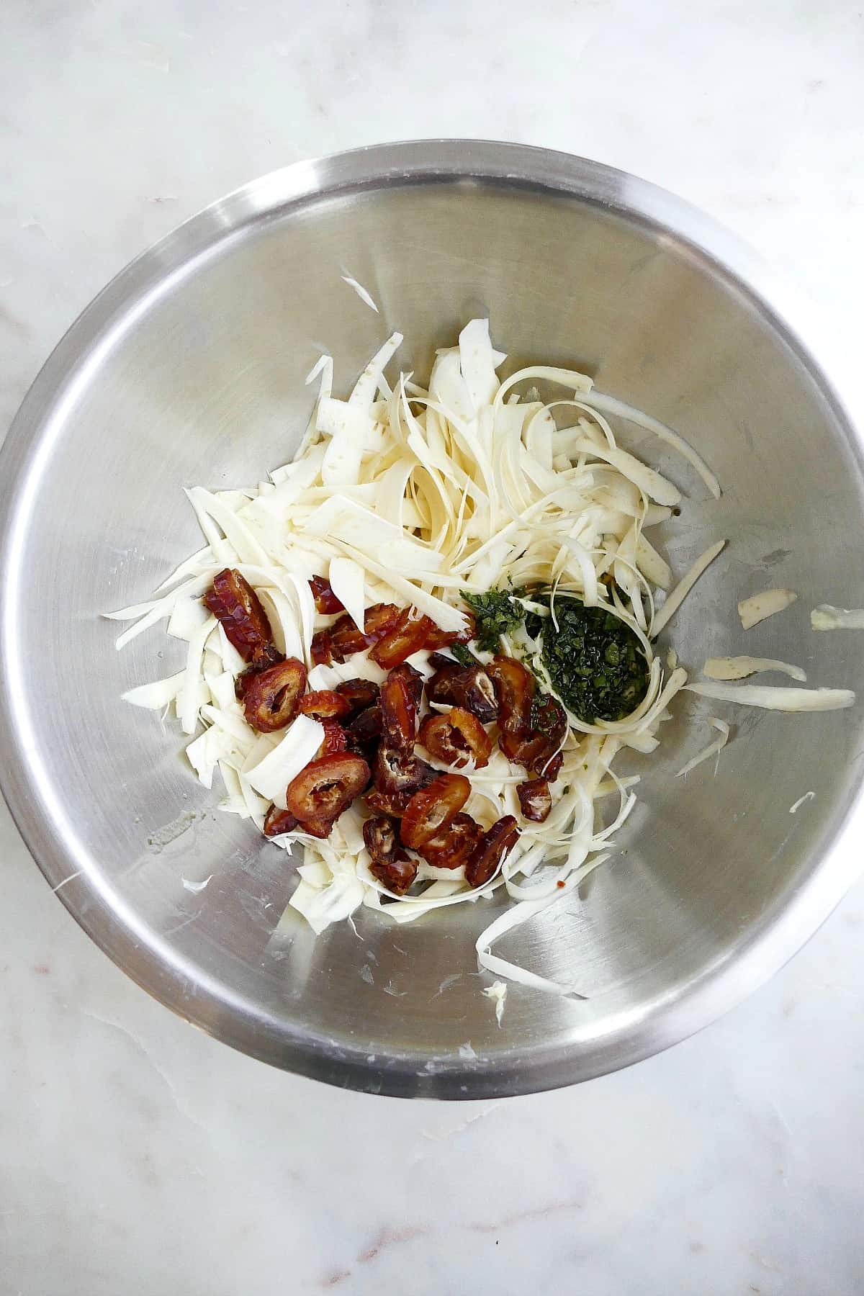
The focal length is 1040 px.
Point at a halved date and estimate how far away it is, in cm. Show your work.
Pixel: (238, 613)
Edge pixels: (219, 572), (259, 656)
Size in pixels = √((259 - 219)² + (656 - 572)²) = 93 px
Real size ≈ 3.4 cm
Distance = focal length · real size / size in pixels = 1040 · 3.4 / 93 = 38.0 cm
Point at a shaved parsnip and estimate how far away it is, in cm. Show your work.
Pixel: (777, 696)
Edge pixels: (687, 691), (852, 701)
Size in pixels = √((852 - 687)² + (701 - 691)²) = 165 px
Real size ≈ 5.6 cm
Distance = focal length · real size / size in pixels = 1040 · 5.6 / 165 = 35.3 cm
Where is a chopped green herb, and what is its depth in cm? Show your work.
Pixel: (592, 661)
Edge pixels: (547, 595), (627, 714)
Size in pixels = √((627 - 547)² + (714 - 595)²) = 143 px
Real size ≈ 5.4 cm
Distance = focal length · real size / size in pixels = 1040 · 5.4 / 143 = 39.3 cm
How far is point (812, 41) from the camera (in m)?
0.428
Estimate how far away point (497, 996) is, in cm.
35.0
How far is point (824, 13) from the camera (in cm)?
42.8
